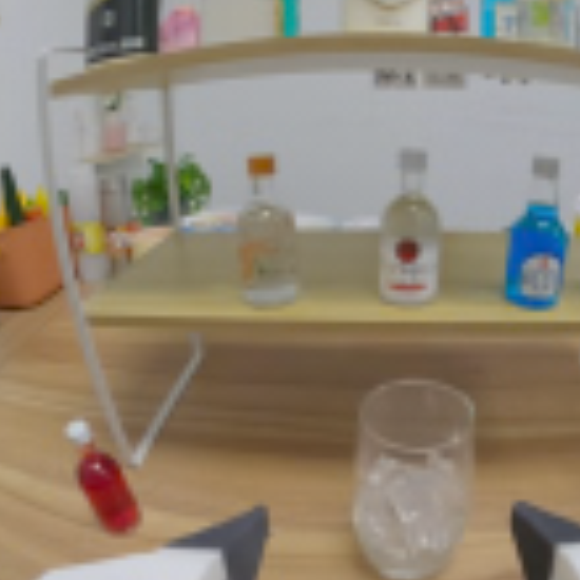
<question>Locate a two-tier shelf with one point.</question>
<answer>(x=398, y=303)</answer>
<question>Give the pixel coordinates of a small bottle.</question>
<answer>(x=102, y=482)</answer>
